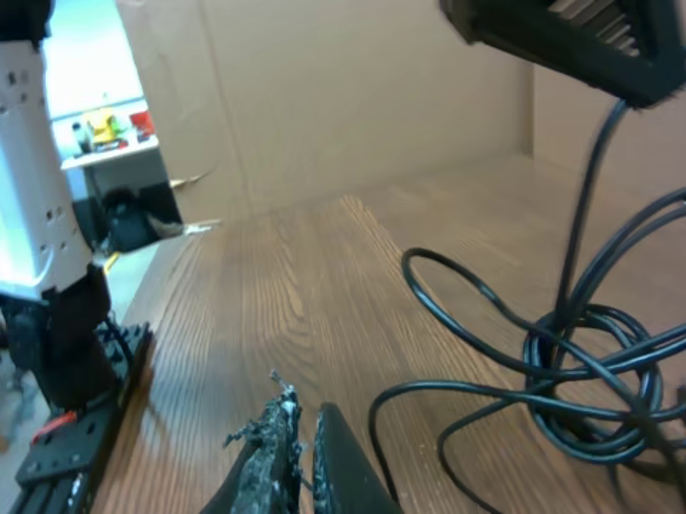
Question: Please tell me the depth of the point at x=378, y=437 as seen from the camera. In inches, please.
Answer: Around 15.2 in

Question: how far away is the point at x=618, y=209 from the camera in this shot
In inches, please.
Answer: Around 27.6 in

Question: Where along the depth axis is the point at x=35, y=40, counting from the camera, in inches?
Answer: Around 12.6 in

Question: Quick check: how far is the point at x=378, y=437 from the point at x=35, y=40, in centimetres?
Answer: Around 40.3 cm

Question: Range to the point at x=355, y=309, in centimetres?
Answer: Around 57.8 cm

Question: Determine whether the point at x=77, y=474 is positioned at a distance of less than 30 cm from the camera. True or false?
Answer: False

